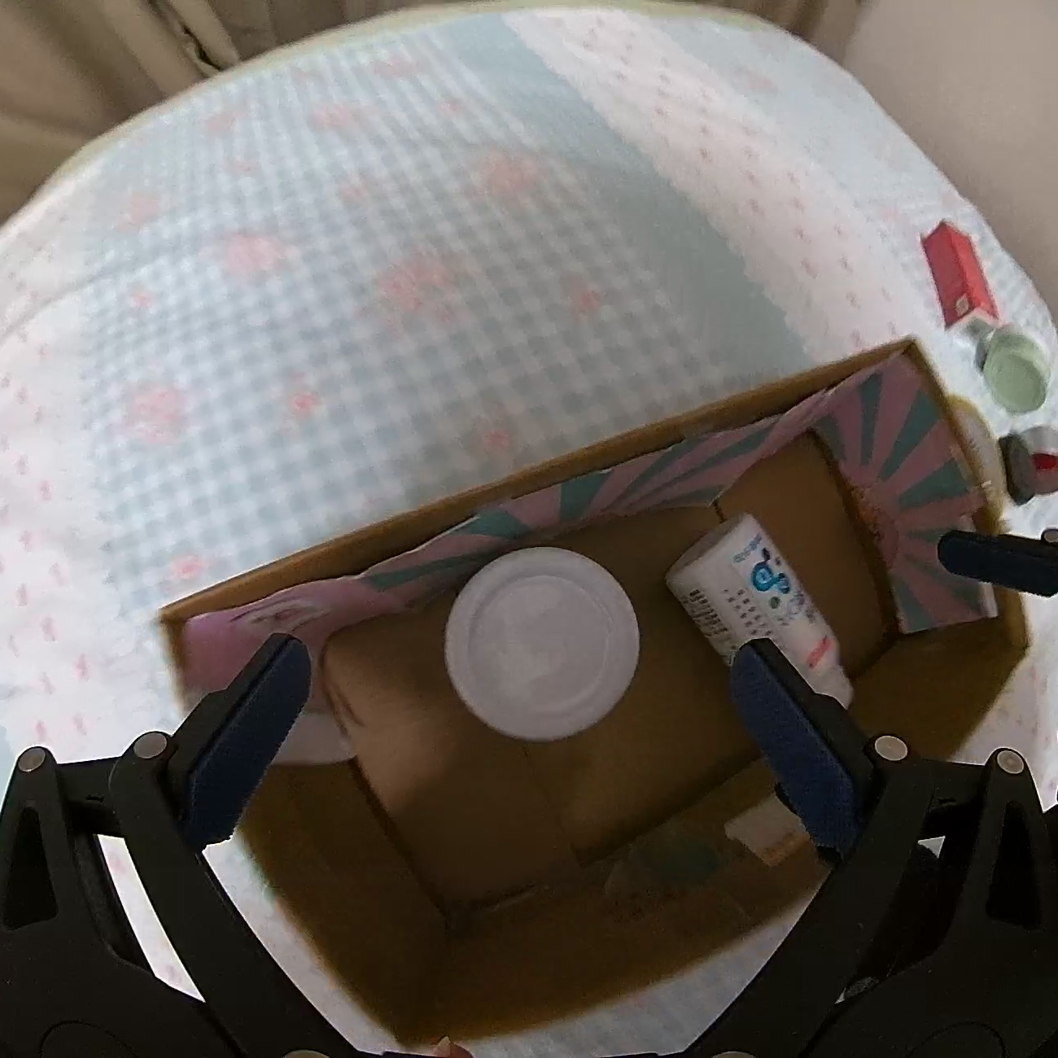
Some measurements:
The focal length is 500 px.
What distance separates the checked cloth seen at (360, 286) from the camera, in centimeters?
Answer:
The camera is 23 centimeters from the checked cloth seen at (360, 286).
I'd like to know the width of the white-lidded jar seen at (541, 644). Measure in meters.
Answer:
Somewhere near 0.06 meters.
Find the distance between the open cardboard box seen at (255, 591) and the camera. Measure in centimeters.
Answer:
Roughly 12 centimeters from the viewpoint.
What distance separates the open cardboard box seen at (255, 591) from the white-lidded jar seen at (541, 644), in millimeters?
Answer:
It's about 87 millimeters.
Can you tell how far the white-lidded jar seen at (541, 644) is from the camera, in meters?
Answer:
The depth is 0.15 meters.
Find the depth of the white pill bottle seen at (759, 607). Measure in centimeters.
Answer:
It's about 17 centimeters away.
